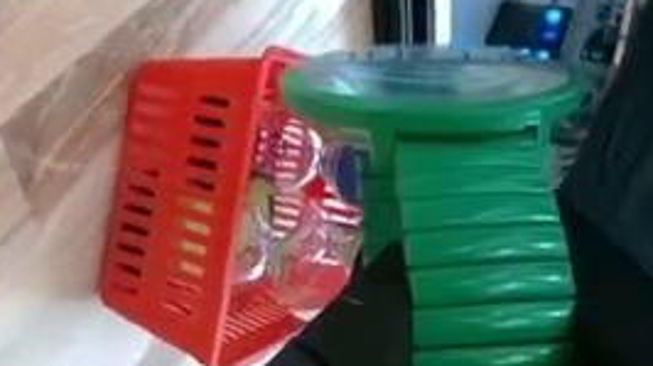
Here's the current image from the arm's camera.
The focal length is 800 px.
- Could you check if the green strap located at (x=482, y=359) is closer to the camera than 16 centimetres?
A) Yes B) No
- A) Yes
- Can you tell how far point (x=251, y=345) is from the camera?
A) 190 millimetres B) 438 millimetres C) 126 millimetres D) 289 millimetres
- D) 289 millimetres
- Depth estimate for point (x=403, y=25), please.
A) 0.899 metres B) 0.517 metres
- B) 0.517 metres
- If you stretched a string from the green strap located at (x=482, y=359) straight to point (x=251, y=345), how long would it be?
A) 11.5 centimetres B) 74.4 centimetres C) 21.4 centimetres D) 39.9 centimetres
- C) 21.4 centimetres
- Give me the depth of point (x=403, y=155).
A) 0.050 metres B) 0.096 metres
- B) 0.096 metres
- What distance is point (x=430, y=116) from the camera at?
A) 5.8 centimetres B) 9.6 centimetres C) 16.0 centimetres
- B) 9.6 centimetres
